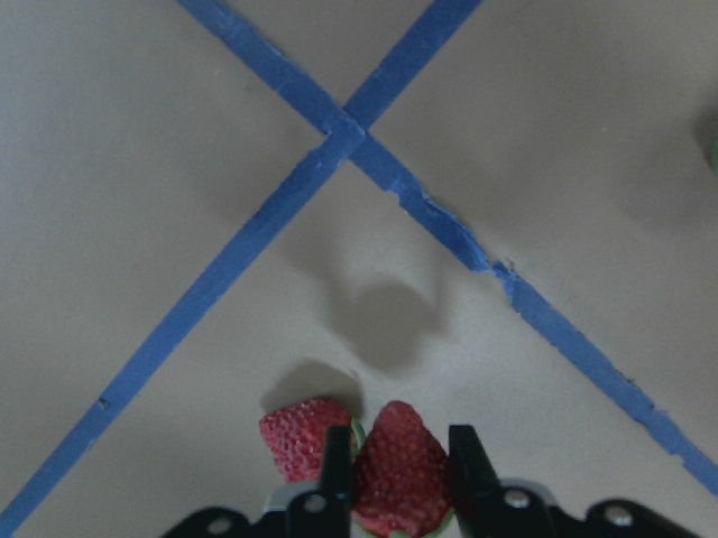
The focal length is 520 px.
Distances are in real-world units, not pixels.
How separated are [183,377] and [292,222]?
0.075 m

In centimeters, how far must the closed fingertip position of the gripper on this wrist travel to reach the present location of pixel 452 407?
3.9

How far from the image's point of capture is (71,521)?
0.742ft

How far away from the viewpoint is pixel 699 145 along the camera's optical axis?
15.2 centimetres

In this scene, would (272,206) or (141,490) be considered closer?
(272,206)

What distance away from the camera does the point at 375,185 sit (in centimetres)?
16.1

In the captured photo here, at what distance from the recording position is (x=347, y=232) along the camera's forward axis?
0.167 meters

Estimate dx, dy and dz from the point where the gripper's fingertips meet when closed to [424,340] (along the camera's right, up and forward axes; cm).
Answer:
(1.0, 3.4, 2.1)

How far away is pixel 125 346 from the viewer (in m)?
0.189

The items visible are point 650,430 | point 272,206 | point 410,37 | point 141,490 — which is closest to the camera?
point 410,37

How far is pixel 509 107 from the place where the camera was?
0.493ft

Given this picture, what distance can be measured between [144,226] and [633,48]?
155 millimetres

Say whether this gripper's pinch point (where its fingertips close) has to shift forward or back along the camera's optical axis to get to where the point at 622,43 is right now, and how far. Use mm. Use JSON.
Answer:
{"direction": "back", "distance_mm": 18}

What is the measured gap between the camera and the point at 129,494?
0.715 feet

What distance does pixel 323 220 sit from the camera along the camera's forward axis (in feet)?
0.544

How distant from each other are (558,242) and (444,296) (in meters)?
0.040

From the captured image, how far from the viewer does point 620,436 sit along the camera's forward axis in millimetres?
195

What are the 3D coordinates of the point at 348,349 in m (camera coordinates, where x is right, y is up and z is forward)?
(-0.004, -0.028, 0.184)

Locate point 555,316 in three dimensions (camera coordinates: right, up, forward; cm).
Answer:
(6.6, -1.6, 17.6)

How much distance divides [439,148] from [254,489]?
0.506 feet

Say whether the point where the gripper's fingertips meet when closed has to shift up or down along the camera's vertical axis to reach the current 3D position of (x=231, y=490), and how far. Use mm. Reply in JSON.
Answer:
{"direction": "down", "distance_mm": 33}

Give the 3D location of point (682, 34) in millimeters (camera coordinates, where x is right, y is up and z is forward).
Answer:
(87, 64, 141)

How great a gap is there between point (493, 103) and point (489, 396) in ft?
0.336

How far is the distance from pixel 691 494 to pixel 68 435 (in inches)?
9.77

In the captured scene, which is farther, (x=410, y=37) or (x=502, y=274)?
(x=502, y=274)

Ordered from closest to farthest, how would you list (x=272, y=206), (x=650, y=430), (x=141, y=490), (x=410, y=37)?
(x=410, y=37)
(x=272, y=206)
(x=650, y=430)
(x=141, y=490)
